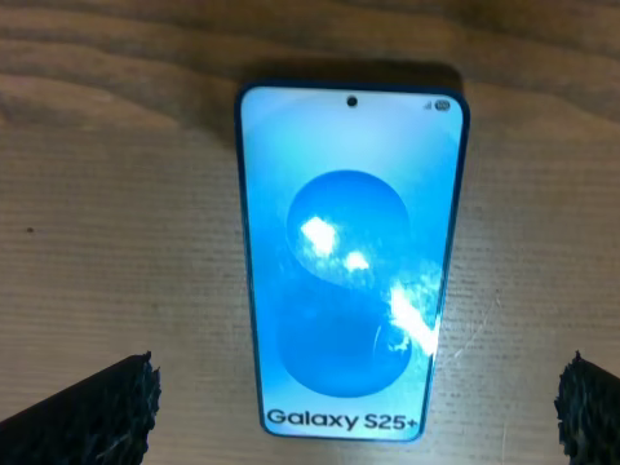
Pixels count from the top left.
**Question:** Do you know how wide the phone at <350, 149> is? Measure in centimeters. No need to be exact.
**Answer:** 7 cm

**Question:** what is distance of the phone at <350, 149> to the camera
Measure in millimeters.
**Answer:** 138 mm

